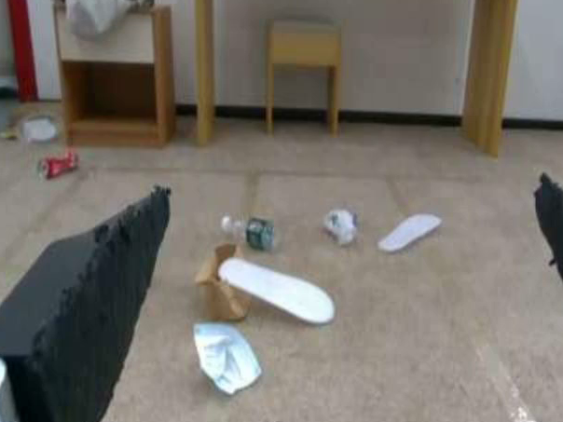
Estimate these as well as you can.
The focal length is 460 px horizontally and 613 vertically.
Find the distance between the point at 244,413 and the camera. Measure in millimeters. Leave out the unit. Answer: 807
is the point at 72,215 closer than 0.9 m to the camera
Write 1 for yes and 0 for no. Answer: 0
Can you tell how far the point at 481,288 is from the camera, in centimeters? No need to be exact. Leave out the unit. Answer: 113
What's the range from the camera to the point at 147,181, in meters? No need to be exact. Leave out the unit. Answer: 1.68
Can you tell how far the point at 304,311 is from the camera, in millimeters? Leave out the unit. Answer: 1008
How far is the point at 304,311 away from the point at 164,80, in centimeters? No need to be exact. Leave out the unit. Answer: 131
